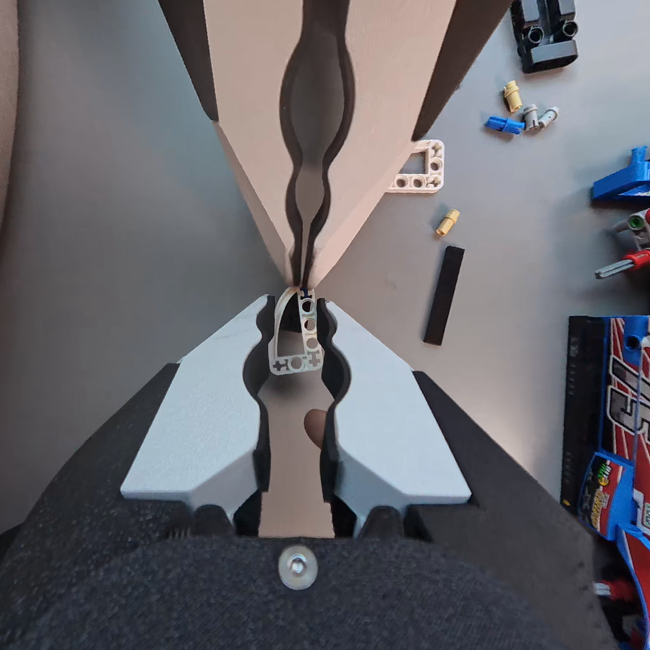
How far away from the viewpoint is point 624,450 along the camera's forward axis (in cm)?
15.8

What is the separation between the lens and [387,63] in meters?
0.09

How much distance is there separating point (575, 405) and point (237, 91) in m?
0.19

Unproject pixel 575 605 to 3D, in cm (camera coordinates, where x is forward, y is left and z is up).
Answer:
(5.2, -3.6, -4.1)

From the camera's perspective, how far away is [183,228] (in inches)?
6.22

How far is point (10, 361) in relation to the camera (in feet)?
0.49

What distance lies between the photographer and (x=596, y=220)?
176mm

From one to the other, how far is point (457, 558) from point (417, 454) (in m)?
0.02

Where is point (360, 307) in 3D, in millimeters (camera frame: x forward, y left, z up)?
(166, -16, 9)

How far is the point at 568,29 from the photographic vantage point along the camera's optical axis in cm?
16.9

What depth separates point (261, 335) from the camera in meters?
0.10

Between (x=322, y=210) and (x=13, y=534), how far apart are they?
0.661ft

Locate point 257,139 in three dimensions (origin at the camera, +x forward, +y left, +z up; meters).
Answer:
(0.099, 0.021, 0.055)

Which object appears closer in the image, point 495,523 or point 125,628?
point 125,628

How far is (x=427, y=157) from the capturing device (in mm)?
164

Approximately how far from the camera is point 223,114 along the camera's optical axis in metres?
0.10

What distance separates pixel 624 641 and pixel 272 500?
178 millimetres

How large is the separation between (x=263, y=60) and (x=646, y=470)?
205mm

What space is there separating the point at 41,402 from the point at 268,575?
0.17 metres
